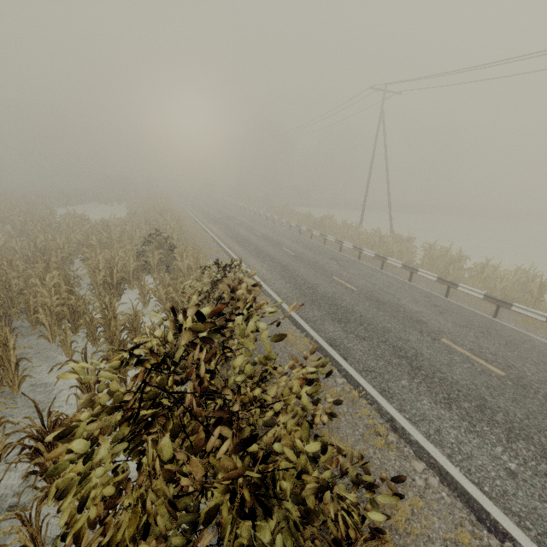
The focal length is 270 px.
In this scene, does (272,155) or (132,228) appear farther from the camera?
(272,155)

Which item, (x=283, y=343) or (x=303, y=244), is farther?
(x=303, y=244)

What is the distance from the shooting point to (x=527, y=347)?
858 cm

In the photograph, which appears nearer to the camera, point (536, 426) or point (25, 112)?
point (536, 426)

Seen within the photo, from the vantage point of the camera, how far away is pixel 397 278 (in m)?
14.4

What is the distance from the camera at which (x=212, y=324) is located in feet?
8.01

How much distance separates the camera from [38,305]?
8.45 m

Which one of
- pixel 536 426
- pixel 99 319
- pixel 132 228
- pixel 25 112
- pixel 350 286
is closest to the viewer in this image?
pixel 536 426

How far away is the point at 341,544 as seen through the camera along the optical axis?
6.88ft

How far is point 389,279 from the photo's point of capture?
14031mm

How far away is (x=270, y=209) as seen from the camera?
107 ft

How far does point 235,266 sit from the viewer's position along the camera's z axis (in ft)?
26.7

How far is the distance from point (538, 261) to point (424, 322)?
72.9ft

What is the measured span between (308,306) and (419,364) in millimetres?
4229

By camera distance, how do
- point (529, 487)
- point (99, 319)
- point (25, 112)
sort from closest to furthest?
point (529, 487), point (99, 319), point (25, 112)

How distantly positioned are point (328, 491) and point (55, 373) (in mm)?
8020
